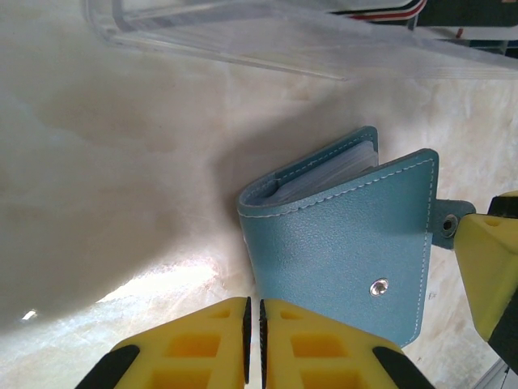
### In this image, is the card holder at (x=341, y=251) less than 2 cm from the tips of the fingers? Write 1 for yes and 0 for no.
0

